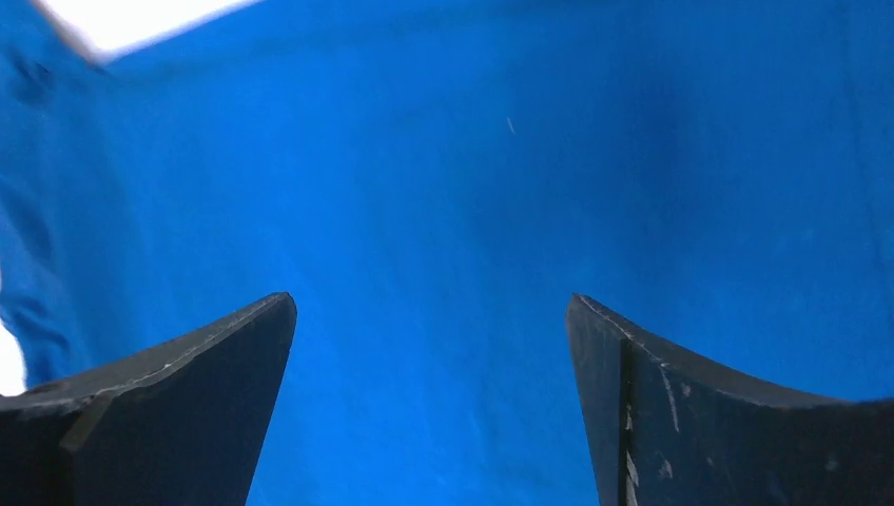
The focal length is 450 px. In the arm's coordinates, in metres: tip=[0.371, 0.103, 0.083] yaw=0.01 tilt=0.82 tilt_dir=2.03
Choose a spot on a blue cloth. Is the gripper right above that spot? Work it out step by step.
Blue cloth: at (429, 162)
Spot straight below the gripper: (494, 266)
Error right in the picture ~ -0.034 m
Error up in the picture ~ 0.048 m
Picture right, in the arm's axes = (cos(yaw), sin(yaw)) = (cos(0.01), sin(0.01)) = (1.000, 0.010)
Picture up, in the arm's axes = (-sin(yaw), cos(yaw)) = (-0.010, 1.000)
Move = error right * picture right + error up * picture up = -0.034 * (1.000, 0.010) + 0.048 * (-0.010, 1.000) = (-0.034, 0.048) m
New position = tip + move = (0.371, 0.103) + (-0.034, 0.048) = (0.337, 0.151) m
Length of the move = sqrt((-0.034)**2 + 0.048**2) = 0.059 m
Lined up (within 0.02 m)? 0.059 >= 0.02, so no
